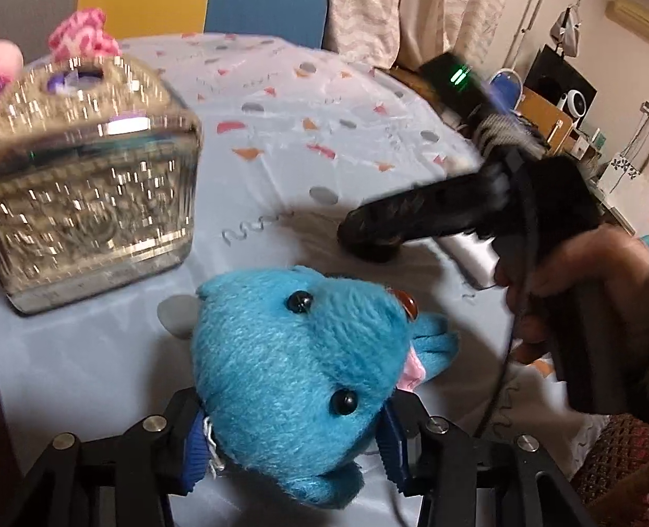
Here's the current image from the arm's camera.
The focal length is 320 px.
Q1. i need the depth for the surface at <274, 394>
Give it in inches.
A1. 3.1

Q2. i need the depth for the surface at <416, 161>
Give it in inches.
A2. 16.7

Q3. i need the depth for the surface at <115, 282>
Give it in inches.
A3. 5.9

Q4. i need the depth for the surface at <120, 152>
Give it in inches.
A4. 4.3

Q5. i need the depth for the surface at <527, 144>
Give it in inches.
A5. 4.8

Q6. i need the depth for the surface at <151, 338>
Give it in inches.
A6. 5.7

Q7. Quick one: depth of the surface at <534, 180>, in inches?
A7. 4.6

